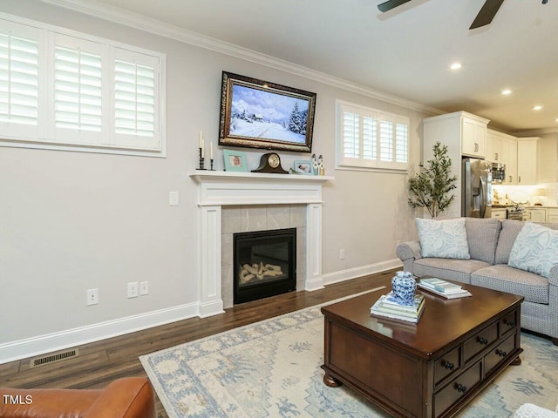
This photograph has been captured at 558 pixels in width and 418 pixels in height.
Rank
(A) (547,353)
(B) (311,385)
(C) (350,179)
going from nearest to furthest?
(B) (311,385)
(A) (547,353)
(C) (350,179)

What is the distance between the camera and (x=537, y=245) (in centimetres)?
273

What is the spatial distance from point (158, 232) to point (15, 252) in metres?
1.01

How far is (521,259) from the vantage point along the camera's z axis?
9.25 feet

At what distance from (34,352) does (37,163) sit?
1412 mm

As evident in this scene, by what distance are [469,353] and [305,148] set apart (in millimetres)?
2698

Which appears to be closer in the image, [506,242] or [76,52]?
[76,52]

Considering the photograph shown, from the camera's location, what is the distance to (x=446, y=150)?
501 centimetres

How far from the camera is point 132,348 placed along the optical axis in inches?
95.6

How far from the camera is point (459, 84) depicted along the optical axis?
425 centimetres

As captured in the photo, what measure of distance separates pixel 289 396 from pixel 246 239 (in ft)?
6.04

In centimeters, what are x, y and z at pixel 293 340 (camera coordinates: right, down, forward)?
(12, 105, 253)

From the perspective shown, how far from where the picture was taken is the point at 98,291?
102 inches

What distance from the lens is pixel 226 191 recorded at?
10.5ft

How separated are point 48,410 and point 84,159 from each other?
6.81 feet

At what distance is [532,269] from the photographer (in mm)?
2719

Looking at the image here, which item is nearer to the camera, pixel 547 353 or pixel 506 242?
pixel 547 353

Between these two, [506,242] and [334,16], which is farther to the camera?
[506,242]

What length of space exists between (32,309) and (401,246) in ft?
11.2

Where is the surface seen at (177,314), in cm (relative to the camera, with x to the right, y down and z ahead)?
(-96, 100, 298)

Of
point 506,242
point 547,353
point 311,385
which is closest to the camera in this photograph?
point 311,385

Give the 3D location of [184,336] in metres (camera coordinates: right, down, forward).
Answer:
(-0.79, 1.07, 2.62)

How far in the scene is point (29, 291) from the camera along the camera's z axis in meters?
2.33
